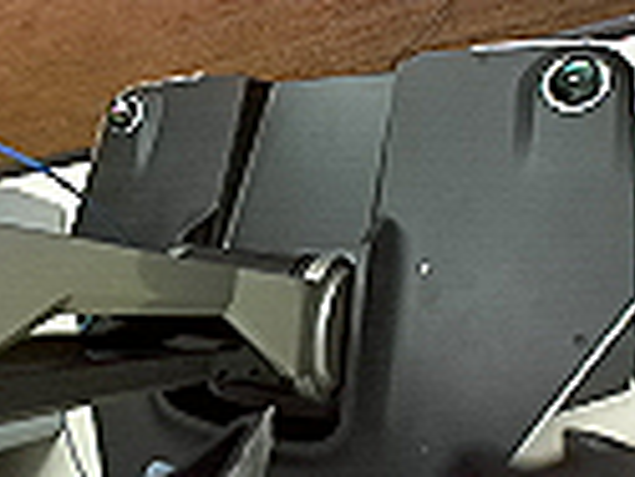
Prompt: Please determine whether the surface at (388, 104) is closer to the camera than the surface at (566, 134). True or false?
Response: false

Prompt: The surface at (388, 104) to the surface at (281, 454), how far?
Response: 388 millimetres

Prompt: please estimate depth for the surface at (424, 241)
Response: 430 millimetres

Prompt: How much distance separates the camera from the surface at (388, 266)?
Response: 434 millimetres

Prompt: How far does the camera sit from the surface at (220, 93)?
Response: 583 millimetres

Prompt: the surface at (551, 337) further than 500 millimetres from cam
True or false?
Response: false

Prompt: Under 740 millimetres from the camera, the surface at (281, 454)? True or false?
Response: true

